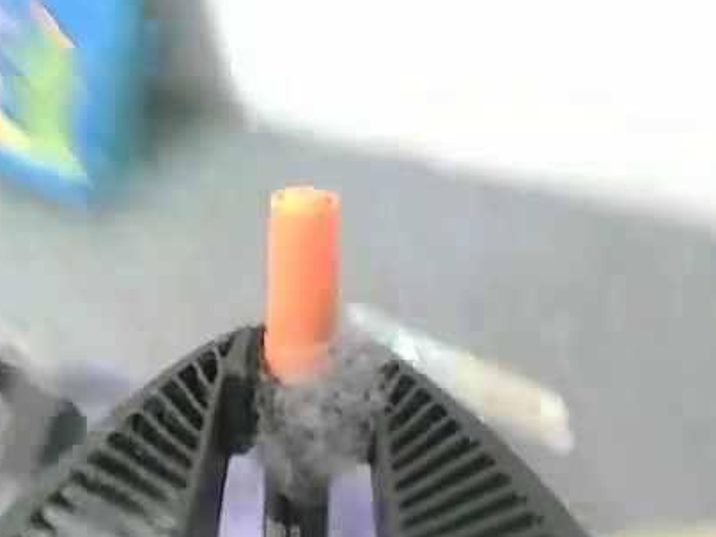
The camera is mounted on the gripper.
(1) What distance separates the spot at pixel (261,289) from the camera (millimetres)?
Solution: 540 mm
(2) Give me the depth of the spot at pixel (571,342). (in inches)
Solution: 18.3 in
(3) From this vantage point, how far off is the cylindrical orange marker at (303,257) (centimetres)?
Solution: 11.7 cm
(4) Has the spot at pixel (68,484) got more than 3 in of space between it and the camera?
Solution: yes
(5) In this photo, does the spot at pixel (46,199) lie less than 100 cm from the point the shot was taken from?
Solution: yes
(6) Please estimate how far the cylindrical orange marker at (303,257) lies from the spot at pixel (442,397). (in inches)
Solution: 1.1 in
